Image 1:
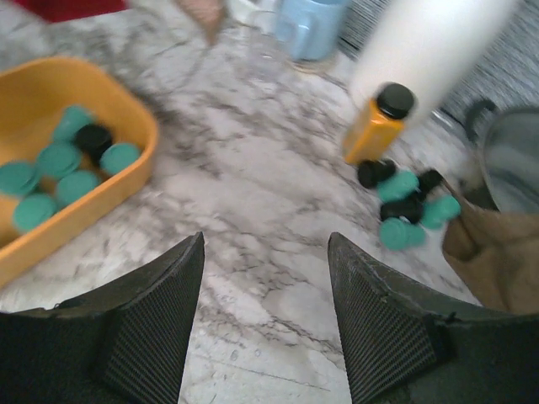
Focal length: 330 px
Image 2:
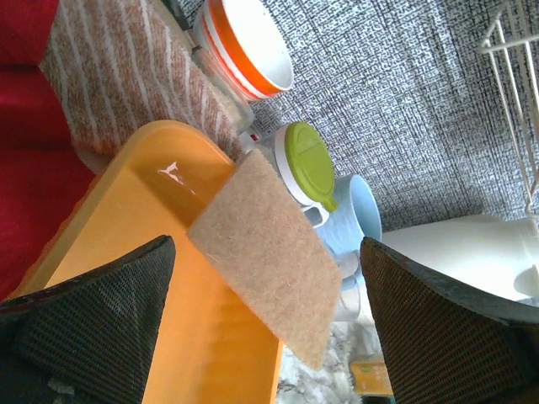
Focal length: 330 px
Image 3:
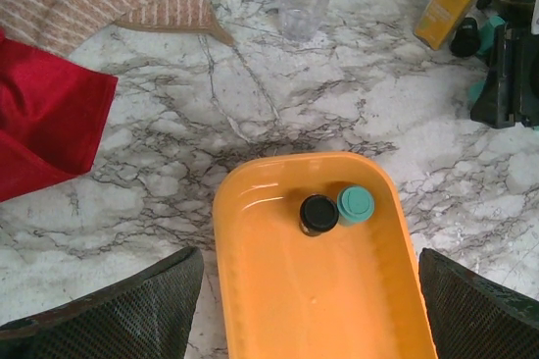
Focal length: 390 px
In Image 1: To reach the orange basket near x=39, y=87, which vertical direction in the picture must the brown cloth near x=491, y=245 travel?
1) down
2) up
2
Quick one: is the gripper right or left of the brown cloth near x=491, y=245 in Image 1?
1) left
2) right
1
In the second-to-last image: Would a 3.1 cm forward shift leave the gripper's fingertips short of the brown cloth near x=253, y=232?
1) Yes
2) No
1
